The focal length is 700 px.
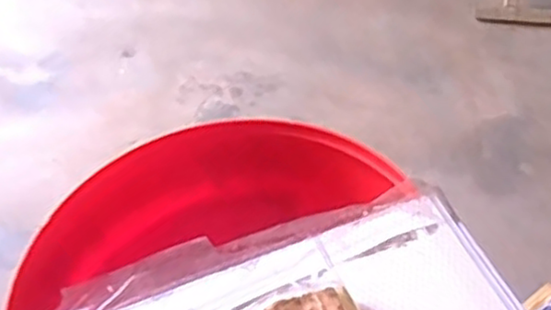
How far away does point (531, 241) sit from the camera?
89.5 centimetres

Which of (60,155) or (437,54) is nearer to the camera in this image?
(60,155)

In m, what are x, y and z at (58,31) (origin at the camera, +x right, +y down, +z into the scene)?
(-0.375, -0.216, 1.244)

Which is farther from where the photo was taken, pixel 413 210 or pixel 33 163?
pixel 33 163

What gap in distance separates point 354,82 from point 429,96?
0.124 m

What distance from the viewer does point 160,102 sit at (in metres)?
1.090

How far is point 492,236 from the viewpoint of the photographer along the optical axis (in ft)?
2.972

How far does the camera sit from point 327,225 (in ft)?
1.567

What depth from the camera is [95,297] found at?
0.459 m

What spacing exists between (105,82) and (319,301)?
0.878 m

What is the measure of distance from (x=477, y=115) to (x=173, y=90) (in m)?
0.473

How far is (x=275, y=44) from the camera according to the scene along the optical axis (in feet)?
3.915

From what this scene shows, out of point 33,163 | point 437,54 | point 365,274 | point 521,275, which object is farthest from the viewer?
point 437,54

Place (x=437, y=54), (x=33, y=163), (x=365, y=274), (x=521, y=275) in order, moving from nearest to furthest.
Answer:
1. (x=365, y=274)
2. (x=521, y=275)
3. (x=33, y=163)
4. (x=437, y=54)

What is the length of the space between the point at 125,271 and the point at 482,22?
896 millimetres

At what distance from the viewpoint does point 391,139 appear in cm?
102.8

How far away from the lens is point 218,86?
110.8 cm

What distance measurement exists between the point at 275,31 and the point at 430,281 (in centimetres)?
83.5

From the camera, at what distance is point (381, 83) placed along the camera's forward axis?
3.640 feet

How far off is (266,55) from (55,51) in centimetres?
35.6

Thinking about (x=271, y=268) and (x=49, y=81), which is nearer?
(x=271, y=268)

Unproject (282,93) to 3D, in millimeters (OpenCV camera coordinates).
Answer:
(12, -97, 1096)

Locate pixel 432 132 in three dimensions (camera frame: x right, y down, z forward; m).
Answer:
(0.236, -0.034, 1.032)
